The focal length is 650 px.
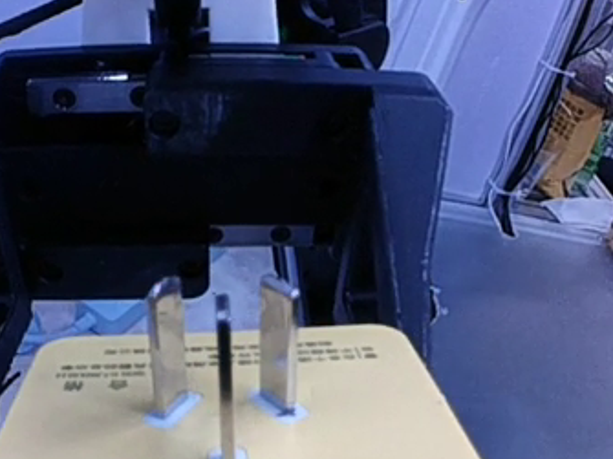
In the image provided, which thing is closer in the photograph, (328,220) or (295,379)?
(295,379)

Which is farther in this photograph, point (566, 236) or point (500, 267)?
point (566, 236)

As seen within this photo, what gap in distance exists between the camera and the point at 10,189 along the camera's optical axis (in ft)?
0.484

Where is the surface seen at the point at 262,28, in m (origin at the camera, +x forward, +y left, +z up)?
(0.164, 0.011, 0.053)

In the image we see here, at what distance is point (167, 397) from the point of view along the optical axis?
0.076 metres

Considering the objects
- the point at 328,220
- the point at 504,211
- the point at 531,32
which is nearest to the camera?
the point at 328,220

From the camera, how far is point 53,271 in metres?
0.160

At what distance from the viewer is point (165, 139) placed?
143 millimetres

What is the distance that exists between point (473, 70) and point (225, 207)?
63.8 centimetres

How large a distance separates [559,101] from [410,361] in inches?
29.02

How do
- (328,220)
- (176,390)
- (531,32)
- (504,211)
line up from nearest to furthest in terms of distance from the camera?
(176,390) → (328,220) → (531,32) → (504,211)

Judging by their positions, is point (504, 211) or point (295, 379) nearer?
point (295, 379)

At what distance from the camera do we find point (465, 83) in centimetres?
74.0

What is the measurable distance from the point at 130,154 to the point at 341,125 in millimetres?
50

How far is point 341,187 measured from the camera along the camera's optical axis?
0.518 ft

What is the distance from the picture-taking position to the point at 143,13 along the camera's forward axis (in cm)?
15.8

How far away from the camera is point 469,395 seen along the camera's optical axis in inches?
21.62

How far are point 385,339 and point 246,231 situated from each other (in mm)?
73

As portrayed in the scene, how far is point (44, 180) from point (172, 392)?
0.092 metres

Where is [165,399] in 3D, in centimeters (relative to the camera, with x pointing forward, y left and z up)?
(7.6, 1.7, -2.1)

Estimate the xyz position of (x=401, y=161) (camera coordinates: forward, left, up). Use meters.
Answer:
(0.133, -0.020, 0.014)

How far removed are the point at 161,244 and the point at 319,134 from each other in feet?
0.160

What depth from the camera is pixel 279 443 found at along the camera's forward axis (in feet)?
0.235
